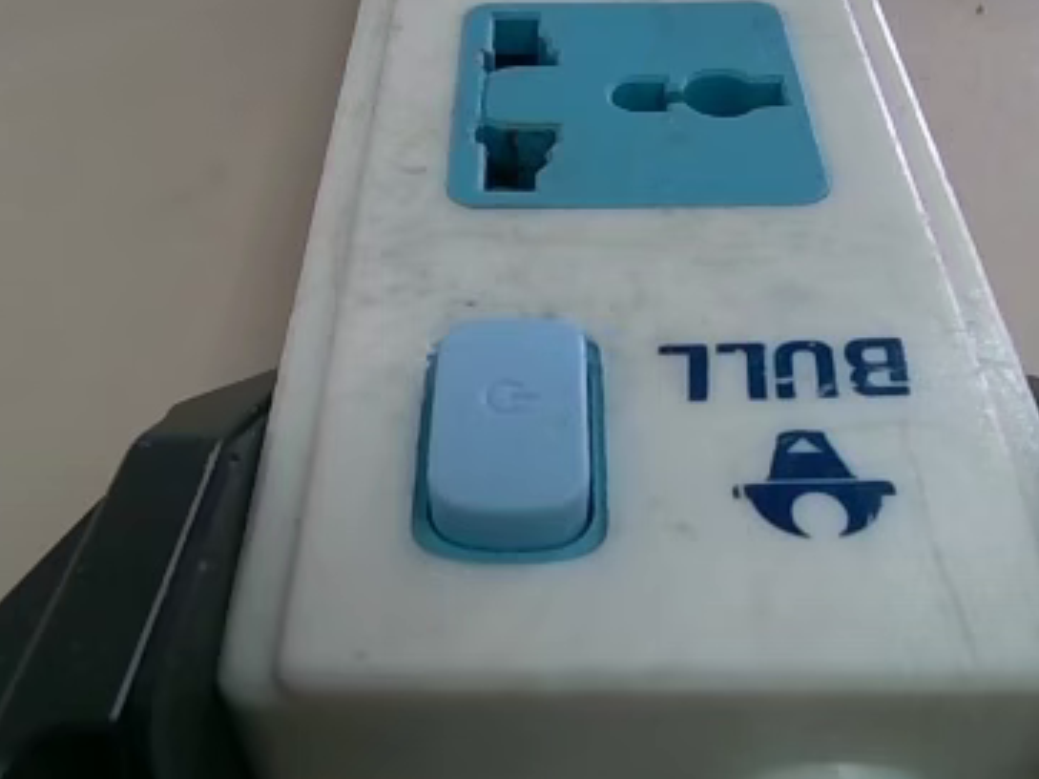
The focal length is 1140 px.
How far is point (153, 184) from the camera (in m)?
0.155
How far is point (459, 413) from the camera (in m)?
0.078
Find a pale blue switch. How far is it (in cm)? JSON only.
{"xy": [508, 468], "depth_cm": 7.5}
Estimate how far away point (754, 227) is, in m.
0.096
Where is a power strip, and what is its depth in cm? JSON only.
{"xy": [668, 557], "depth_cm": 7.4}
